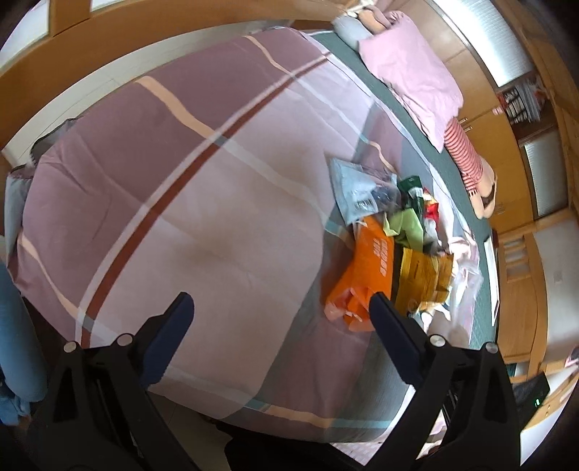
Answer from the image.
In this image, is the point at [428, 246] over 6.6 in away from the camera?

yes

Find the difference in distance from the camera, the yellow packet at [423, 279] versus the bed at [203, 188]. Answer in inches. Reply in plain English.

From the camera, the yellow packet at [423, 279] is more distant than the bed at [203, 188] by 2.2 in.

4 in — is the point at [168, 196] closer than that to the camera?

no

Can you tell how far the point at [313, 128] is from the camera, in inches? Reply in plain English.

The camera depth at the point at [313, 128] is 11.3 in.

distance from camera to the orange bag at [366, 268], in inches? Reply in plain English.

The photo places the orange bag at [366, 268] at a depth of 8.2 in.

